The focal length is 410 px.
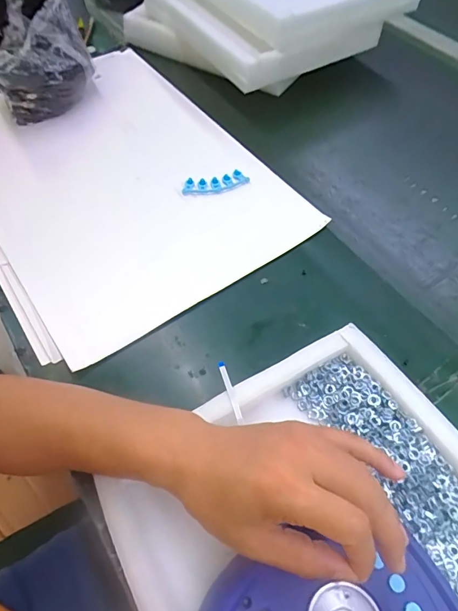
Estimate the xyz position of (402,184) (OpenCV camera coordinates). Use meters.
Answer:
(0.258, -0.179, 0.614)

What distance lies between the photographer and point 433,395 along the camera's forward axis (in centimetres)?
43.1

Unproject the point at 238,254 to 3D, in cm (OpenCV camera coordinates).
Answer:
(2.4, -12.9, 104.9)

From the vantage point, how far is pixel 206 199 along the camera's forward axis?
0.88 metres

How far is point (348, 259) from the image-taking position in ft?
1.74

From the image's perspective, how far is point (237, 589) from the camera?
0.967 feet

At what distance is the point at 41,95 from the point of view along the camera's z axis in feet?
2.12

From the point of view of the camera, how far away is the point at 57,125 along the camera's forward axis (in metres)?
0.72

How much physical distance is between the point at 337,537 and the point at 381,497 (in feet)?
0.14

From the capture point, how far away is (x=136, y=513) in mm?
342

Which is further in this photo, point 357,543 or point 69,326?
point 69,326

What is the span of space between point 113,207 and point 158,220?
10.9cm

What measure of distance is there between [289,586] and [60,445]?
0.685ft

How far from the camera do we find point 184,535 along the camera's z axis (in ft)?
1.14

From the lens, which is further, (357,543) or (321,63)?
(321,63)

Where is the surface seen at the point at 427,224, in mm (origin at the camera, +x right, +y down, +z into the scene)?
(274, -112, 571)

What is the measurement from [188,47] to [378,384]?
0.78 metres

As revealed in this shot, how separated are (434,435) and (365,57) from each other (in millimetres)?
664

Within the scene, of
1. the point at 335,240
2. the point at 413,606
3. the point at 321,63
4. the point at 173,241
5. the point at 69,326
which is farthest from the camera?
the point at 69,326

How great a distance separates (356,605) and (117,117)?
78.0cm

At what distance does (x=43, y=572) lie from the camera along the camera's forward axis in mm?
481

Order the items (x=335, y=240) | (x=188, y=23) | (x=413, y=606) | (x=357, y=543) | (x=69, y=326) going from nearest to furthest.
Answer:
(x=357, y=543)
(x=413, y=606)
(x=335, y=240)
(x=188, y=23)
(x=69, y=326)

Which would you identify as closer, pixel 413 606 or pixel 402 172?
pixel 413 606
